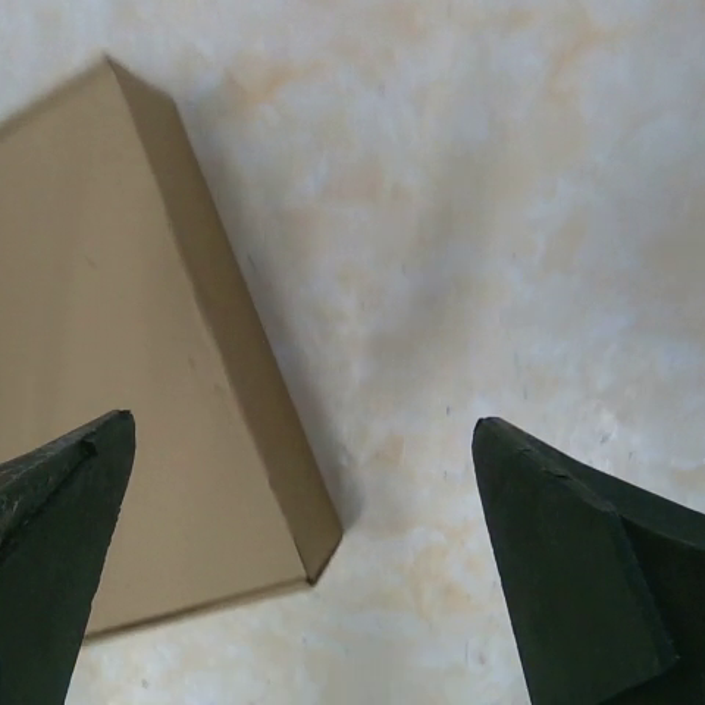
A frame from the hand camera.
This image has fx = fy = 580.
- How big is the gap between the gripper tips and the box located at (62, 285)? Report lengths in cm. Round it.
- 18cm.
